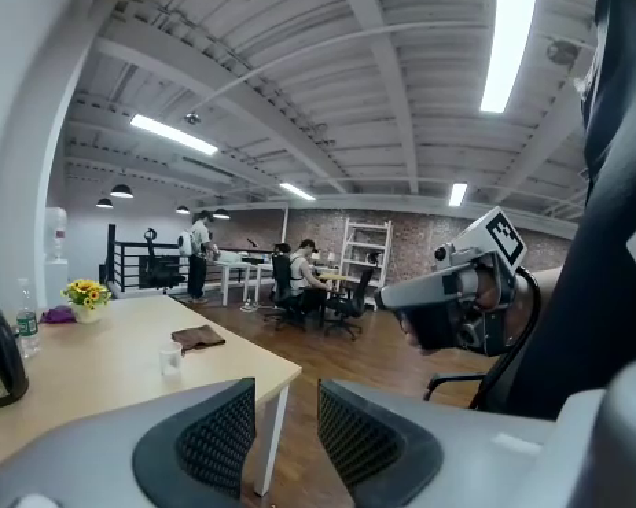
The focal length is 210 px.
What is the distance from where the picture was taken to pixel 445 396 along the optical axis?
1672 millimetres

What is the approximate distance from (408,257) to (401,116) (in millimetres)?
3325

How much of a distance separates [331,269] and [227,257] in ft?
7.806

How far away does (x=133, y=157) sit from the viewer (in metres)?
3.438

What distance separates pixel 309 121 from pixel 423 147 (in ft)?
5.884

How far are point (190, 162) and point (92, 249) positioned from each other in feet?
11.010

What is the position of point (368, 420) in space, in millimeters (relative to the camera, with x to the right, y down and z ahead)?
(20, 57, 59)

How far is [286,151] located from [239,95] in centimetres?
186.3

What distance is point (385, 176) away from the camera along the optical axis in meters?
4.385

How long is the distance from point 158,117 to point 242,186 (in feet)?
9.782

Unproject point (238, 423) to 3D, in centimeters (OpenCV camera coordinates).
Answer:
(-3.2, 7.3, 6.7)

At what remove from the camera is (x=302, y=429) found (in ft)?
3.562

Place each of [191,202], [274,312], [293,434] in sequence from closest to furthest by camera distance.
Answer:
[293,434] → [274,312] → [191,202]

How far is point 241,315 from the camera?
298.6 cm

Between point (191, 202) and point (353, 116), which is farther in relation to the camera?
point (191, 202)

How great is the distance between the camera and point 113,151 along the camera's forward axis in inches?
118.07

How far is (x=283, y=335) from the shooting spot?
257.0 cm

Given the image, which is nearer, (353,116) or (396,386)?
(396,386)

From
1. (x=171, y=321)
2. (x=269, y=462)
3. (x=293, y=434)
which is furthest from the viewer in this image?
(x=293, y=434)

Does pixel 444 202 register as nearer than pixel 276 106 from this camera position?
No

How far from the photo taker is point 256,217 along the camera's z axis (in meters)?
5.731

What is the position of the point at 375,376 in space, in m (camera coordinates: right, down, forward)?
(0.632, 1.236, 1.905)

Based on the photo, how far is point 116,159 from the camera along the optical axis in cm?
309.7
